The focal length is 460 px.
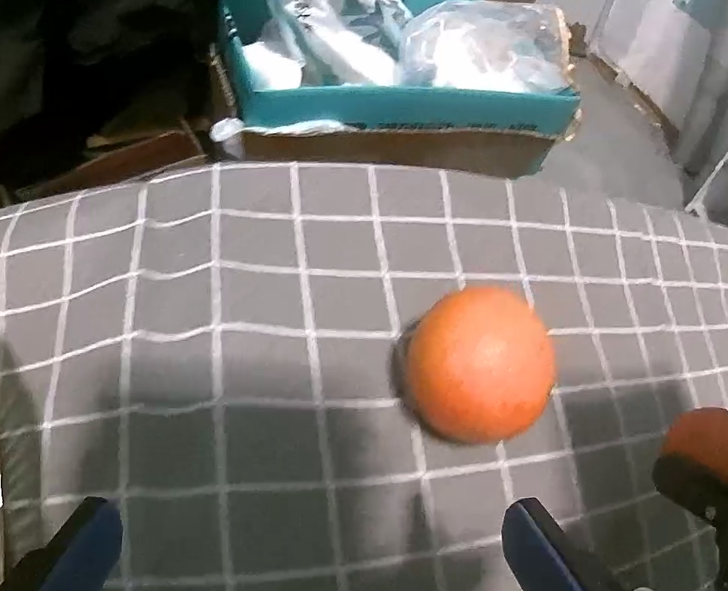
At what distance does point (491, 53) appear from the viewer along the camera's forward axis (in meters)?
0.433

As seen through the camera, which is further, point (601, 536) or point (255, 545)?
point (601, 536)

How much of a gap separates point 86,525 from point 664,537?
0.262 metres

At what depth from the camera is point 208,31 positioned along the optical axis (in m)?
0.429

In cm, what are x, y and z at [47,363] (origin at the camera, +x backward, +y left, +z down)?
(-16.9, 14.0, 2.6)

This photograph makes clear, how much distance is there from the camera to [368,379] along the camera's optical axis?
0.638ft

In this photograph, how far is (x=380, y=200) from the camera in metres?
0.243

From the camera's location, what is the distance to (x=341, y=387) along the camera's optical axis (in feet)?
0.617

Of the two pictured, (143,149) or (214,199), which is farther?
(143,149)

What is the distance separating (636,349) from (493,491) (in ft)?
0.455

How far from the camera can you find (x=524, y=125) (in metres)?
0.442

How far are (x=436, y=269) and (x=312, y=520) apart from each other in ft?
0.455

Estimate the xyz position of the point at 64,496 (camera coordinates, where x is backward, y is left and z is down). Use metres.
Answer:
(-0.134, 0.112, 0.073)

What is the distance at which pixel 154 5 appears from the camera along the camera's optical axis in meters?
0.376

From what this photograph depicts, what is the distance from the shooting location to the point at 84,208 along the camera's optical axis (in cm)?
20.8

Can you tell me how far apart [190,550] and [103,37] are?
0.518 metres

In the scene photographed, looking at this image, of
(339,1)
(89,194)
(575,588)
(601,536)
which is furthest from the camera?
(339,1)

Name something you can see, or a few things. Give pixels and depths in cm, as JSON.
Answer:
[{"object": "large orange", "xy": [478, 364], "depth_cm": 15.5}, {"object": "teal box", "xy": [403, 101], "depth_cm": 38.1}]
